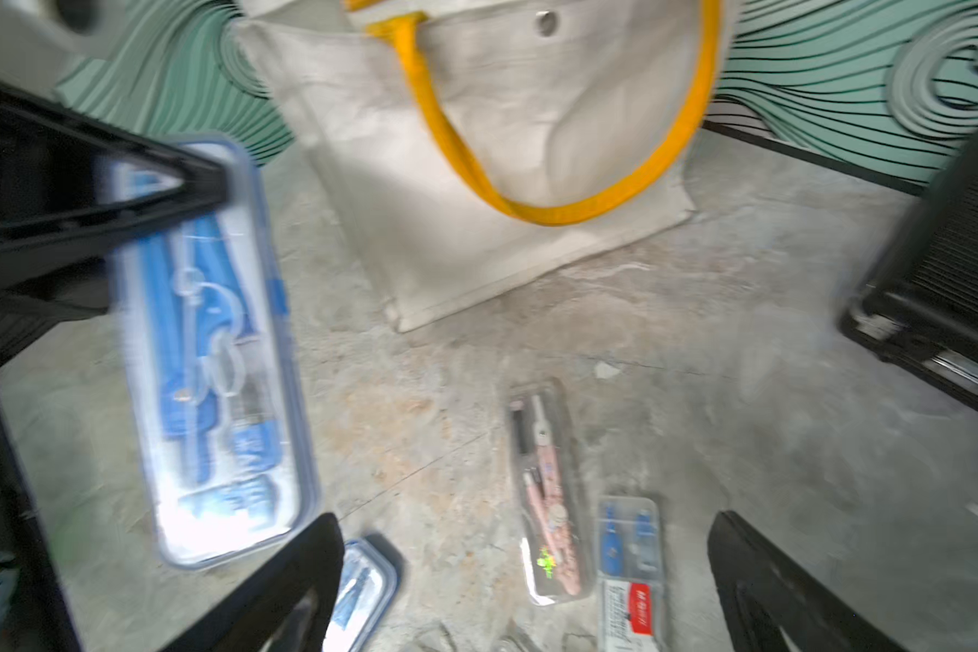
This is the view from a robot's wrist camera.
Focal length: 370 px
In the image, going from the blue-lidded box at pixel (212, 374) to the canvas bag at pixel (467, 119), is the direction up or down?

up

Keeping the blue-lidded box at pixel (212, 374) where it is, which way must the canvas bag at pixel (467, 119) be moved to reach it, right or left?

left

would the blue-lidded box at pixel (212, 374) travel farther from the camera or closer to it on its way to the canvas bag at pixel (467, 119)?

farther

